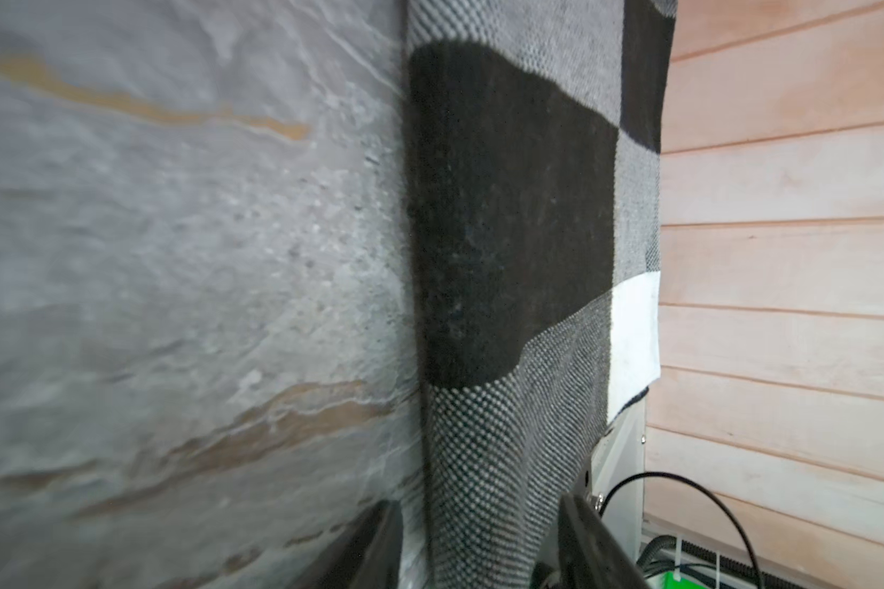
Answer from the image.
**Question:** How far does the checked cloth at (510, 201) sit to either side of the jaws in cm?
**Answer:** 0.7 cm to the right

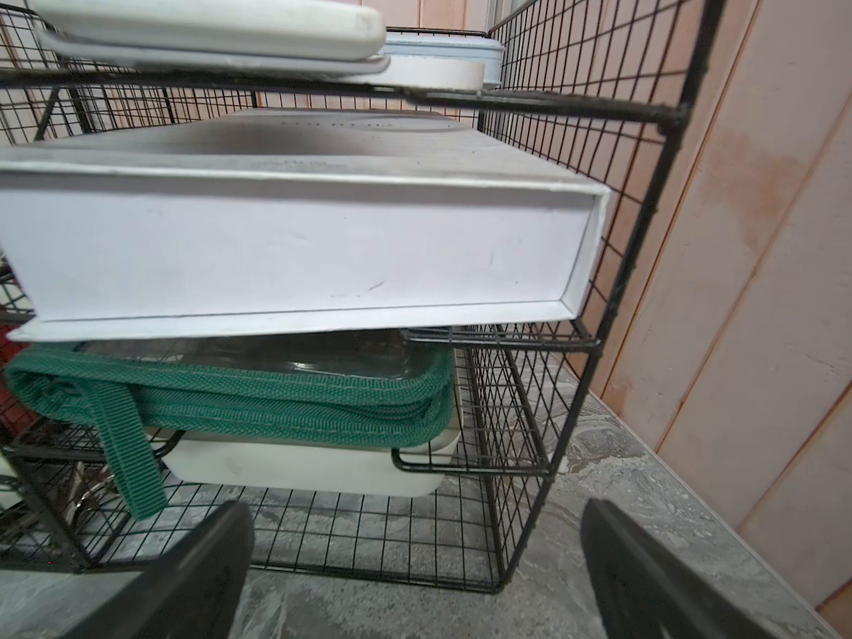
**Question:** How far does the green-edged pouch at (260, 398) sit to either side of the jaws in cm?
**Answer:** 6.8 cm to the left

